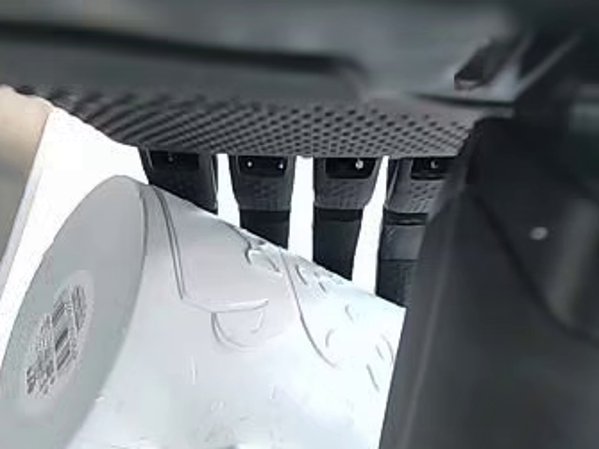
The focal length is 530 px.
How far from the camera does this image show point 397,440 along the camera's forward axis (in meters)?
0.066

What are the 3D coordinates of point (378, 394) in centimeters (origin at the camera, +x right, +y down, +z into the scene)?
(1.7, 3.6, 10.9)

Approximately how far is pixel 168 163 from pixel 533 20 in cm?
8.7

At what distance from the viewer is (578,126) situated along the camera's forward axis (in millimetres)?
49

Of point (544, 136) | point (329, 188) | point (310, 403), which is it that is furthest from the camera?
point (329, 188)

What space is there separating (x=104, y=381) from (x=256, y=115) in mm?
51

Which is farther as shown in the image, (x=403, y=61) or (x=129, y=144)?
(x=129, y=144)

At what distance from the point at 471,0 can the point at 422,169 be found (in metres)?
0.084

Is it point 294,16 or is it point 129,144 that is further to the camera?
point 129,144

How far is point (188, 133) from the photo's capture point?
86 millimetres

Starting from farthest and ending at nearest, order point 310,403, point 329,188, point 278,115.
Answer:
point 329,188, point 310,403, point 278,115

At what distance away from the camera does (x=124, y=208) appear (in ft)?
0.349

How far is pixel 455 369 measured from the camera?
0.056 meters

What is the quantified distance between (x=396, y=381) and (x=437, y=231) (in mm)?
22

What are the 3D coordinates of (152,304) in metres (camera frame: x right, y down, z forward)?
(-0.026, 0.014, 0.092)

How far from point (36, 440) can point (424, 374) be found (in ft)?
0.255

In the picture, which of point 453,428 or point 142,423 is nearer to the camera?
point 453,428

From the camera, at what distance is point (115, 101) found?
0.075m

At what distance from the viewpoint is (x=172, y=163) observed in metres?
0.121

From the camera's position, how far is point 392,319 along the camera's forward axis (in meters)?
0.123

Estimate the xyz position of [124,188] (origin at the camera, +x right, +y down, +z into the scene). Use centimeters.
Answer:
(-3.5, -0.7, 10.9)

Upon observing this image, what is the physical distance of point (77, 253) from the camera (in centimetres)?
11.2
